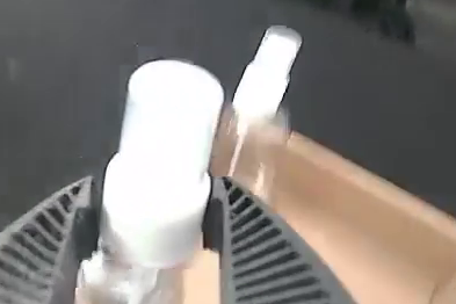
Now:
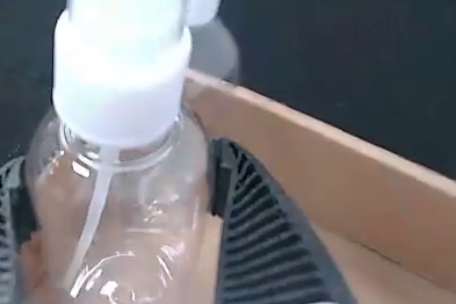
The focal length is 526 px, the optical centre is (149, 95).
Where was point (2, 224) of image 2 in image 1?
on the gripper
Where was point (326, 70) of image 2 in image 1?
[347, 87]
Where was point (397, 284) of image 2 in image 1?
[374, 225]
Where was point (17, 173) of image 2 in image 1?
on the gripper
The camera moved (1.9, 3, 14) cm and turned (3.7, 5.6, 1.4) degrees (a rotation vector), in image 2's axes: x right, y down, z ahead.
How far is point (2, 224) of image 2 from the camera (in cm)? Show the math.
Same point in image 1: it moves with the camera, so can't triangulate
Estimated depth ≈ 9.8 cm
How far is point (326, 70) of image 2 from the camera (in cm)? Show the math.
Same point in image 1: (347, 87)
Lens distortion: small
With the camera's turn undone = (347, 87) rotated by (-3.7, -5.6, -1.4) degrees = (291, 117)
Parallax in y = 117 - 70 = 47 px
Pixels from centre = 117 - 95 = 22 px
Depth = (focal length · move down - pixels from centre · move ahead) / parallax = (526 · 3 - 22 · 14) / 47 = (1578 - 308) / 47 = 1270 / 47 = 27.0 cm
